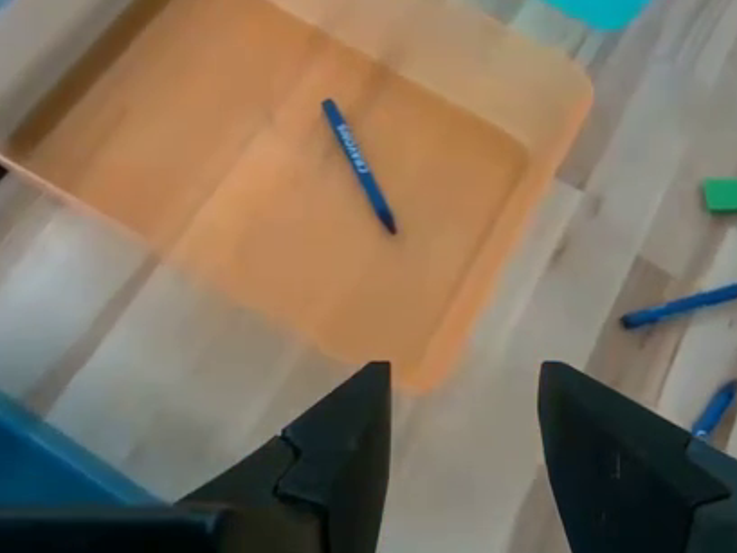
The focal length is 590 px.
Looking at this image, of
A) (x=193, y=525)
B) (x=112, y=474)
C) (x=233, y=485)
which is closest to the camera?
(x=193, y=525)

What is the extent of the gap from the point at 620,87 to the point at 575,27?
50mm

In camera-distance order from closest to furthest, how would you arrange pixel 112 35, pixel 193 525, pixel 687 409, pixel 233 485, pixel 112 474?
pixel 193 525 → pixel 233 485 → pixel 112 474 → pixel 687 409 → pixel 112 35

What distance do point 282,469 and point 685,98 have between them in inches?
15.39

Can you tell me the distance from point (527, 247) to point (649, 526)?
0.894 ft

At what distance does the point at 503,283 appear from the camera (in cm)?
32.0

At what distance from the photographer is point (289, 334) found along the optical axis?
30.7 centimetres

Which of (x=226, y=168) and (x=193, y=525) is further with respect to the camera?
(x=226, y=168)

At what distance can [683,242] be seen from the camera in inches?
13.05

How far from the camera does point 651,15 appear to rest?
38.1 centimetres

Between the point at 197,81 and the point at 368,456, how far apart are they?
0.318 metres

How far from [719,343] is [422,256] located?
0.580 ft

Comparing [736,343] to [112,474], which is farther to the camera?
[736,343]

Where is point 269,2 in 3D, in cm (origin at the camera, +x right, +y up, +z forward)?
(-6.0, 16.7, 36.6)

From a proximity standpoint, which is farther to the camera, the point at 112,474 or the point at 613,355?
the point at 613,355

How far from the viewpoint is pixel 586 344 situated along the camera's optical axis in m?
0.311

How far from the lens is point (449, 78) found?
0.348 meters

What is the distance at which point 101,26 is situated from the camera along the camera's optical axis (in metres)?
0.338

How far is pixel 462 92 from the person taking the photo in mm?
350

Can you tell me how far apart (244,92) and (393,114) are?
3.43 inches

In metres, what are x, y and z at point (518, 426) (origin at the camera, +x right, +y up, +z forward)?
(0.078, -0.078, 0.297)

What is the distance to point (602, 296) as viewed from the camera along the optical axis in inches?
12.59

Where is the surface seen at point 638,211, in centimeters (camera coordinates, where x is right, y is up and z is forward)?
(16.2, 3.9, 33.6)
